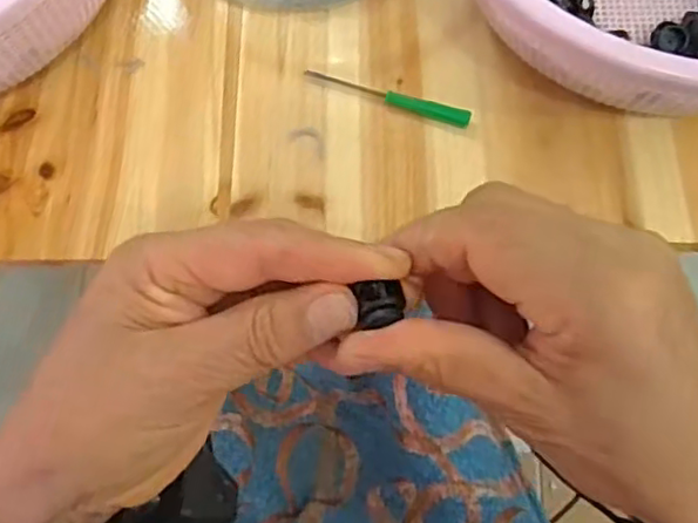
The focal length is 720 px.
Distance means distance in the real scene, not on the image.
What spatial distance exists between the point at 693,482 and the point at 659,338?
4.3 centimetres

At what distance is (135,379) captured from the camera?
21.6cm

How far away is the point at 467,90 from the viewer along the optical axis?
40.9 cm

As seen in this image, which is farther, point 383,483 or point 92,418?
point 383,483

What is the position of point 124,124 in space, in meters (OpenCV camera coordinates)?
(-0.131, -0.081, 0.415)

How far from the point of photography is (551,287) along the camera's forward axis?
191 millimetres

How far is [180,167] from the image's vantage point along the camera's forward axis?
15.96 inches

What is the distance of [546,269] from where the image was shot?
0.192 metres

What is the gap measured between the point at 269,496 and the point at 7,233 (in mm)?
298

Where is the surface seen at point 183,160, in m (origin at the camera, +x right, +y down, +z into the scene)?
(-0.094, -0.059, 0.407)

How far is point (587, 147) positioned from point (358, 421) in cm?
35.7

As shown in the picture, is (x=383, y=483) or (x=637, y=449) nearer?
(x=637, y=449)

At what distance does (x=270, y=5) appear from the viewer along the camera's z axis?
1.412ft

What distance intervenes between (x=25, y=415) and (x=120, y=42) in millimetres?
276

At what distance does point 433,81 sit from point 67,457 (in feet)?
0.931

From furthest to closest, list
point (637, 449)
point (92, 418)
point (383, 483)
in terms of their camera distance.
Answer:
point (383, 483) > point (92, 418) > point (637, 449)

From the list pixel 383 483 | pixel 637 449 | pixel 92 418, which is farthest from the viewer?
pixel 383 483

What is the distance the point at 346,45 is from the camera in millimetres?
421

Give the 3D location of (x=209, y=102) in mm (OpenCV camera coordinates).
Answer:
(-82, -95, 416)

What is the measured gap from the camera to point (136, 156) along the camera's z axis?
1.340 ft

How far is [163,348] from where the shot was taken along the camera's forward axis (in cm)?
21.9

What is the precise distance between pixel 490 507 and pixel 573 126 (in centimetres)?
30.7
